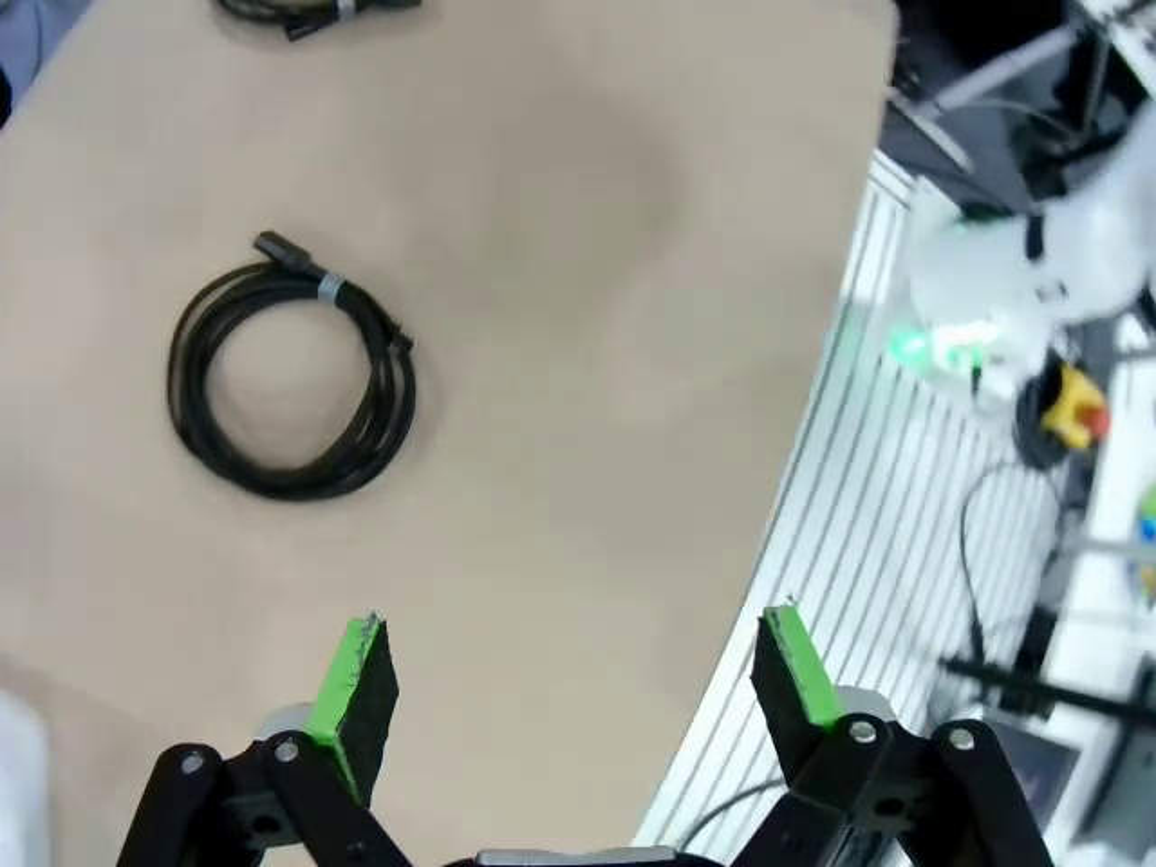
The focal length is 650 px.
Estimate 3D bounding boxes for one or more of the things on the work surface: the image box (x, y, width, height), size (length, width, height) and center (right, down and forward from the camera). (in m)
1. coiled black cable: [168, 231, 249, 269]; [0.151, 0.125, 0.018]; [-0.161, -0.031, 0.333] m

